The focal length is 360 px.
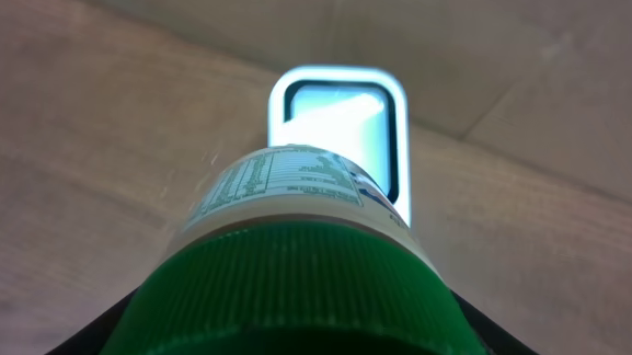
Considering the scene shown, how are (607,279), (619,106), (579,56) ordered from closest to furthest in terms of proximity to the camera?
(579,56) → (619,106) → (607,279)

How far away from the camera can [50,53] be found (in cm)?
31.5

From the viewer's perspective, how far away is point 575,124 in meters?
0.28

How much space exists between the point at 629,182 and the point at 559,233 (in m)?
0.07

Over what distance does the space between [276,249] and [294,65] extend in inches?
11.43

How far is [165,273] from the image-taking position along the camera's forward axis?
67 millimetres

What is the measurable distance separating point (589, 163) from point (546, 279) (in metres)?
0.11

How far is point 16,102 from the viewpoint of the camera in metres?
0.29

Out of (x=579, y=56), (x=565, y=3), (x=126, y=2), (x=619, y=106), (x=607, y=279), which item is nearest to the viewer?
(x=565, y=3)

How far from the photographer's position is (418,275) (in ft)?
0.23

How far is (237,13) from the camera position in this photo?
30.4 cm

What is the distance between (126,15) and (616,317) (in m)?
0.50

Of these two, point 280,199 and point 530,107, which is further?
point 530,107

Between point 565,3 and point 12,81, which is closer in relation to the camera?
point 565,3

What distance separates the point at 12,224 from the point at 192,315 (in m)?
0.28

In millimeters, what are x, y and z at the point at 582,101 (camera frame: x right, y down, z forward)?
(191, -55, 258)

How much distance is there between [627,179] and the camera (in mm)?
301

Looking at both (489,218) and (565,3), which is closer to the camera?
(565,3)

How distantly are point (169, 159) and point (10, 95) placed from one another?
0.500 feet

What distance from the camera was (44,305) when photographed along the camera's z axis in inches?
9.13

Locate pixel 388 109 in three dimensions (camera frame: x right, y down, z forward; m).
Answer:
(0.046, -0.044, 0.230)

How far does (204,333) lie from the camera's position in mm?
50

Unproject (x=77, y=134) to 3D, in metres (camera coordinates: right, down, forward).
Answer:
(-0.198, -0.036, 0.285)
